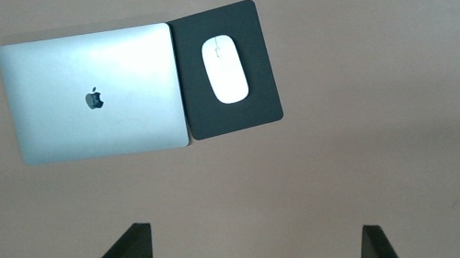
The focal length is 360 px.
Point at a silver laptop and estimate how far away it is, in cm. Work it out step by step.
Position in the image: (97, 95)
Edge pixels: (10, 108), (179, 84)
Size in pixels = √((179 - 10)² + (108 - 84)²) = 171 px
Physical size ≈ 30.0 cm
Distance from the camera = focal length · physical size / size in pixels = 360 · 30.0 / 171 = 63.2 cm
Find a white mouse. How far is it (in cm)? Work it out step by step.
Position in the image: (222, 61)
Edge pixels: (213, 37), (235, 102)
Size in pixels = √((235 - 213)² + (102 - 37)²) = 69 px
Physical size ≈ 11.3 cm
Distance from the camera = focal length · physical size / size in pixels = 360 · 11.3 / 69 = 59.0 cm
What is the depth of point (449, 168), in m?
0.621
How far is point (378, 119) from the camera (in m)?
0.612
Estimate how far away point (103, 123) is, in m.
0.611
